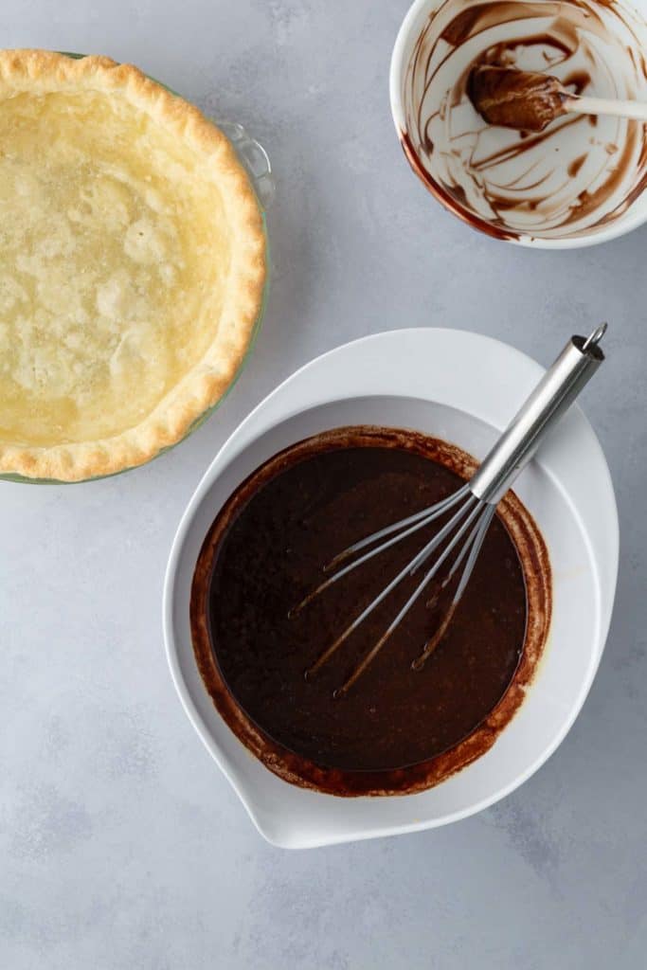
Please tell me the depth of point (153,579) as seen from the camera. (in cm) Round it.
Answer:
85 cm.
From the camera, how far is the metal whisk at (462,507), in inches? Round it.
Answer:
32 in.
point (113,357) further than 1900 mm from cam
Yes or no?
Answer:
No.
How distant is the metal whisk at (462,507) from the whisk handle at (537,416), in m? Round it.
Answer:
0.10 m.
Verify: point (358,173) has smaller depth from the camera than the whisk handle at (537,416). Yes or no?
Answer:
No.
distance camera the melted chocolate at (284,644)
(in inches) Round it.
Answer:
32 in.
